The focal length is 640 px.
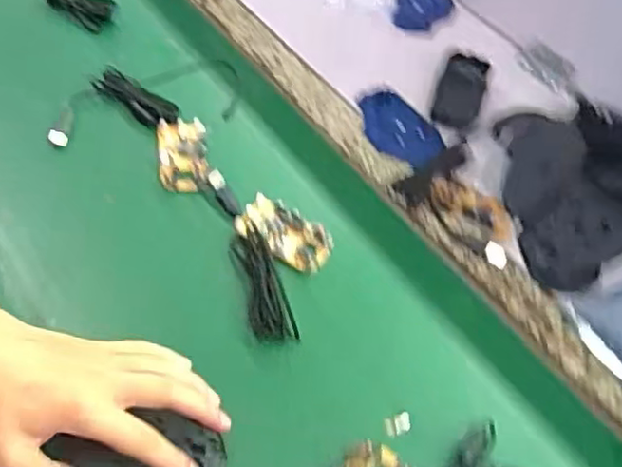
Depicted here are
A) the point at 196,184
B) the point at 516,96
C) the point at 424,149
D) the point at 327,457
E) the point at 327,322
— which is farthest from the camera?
the point at 516,96

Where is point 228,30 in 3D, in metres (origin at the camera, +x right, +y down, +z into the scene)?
(-0.096, -0.236, 0.723)

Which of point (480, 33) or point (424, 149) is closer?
point (424, 149)

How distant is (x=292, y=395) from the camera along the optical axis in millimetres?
494

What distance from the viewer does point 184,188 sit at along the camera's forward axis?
1.919 ft

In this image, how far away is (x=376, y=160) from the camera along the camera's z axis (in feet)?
2.083

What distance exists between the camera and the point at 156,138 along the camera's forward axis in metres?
0.609

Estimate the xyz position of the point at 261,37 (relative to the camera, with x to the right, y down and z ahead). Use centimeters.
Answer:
(-5.7, -22.7, 72.2)

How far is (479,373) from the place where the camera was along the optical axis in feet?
1.683

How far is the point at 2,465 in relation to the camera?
384 mm

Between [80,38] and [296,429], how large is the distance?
0.500m

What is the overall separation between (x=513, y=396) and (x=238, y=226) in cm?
25.5

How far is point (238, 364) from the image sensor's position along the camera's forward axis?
50.0cm

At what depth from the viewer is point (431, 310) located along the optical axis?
54.6 cm

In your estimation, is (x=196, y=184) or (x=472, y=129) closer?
(x=196, y=184)

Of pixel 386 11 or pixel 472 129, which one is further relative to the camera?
pixel 386 11

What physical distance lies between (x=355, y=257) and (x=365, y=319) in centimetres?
6.1

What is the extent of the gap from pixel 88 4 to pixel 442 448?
58.8cm

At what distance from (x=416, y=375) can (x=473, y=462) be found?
0.071 m

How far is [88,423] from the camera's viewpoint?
1.284ft

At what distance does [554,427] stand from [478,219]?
186 millimetres

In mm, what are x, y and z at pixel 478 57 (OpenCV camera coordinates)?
(186, -198, 724)

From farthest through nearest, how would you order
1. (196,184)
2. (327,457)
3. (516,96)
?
(516,96), (196,184), (327,457)
